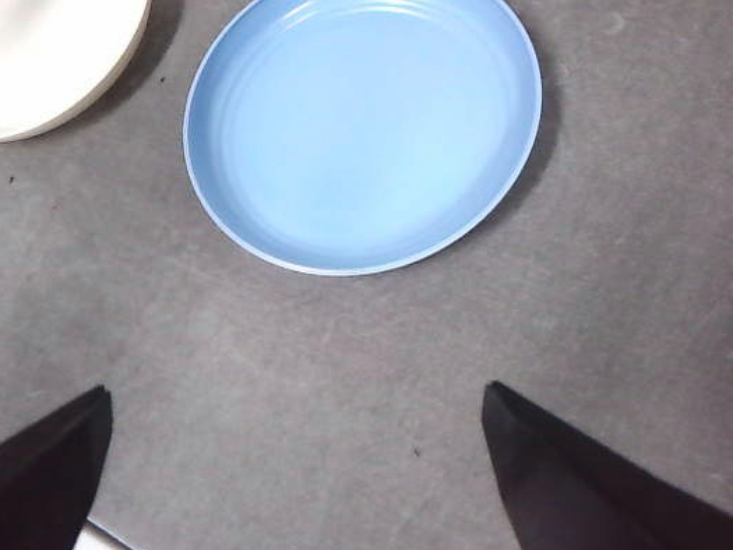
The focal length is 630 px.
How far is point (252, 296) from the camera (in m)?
0.36
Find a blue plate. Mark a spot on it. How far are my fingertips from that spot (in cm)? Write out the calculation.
Where the fingertips would meet: pixel (302, 404), depth: about 12.3 cm
Blue plate: pixel (365, 108), depth: about 37.1 cm
Ahead = object depth - fingertip depth = 37.1 - 12.3 = 24.8 cm
Right of the fingertips: about 3.9 cm
Down from the fingertips: about -11.5 cm
Total distance = sqrt(ahead^2 + right^2 + down^2) = sqrt(24.8^2 + 3.9^2 + (-11.5)^2) = 27.6 cm
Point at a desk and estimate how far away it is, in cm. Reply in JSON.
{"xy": [300, 338], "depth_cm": 34.3}
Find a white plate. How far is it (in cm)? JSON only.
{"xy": [21, 25], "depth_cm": 46.1}
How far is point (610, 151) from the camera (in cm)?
33.2
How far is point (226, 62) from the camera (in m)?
0.39
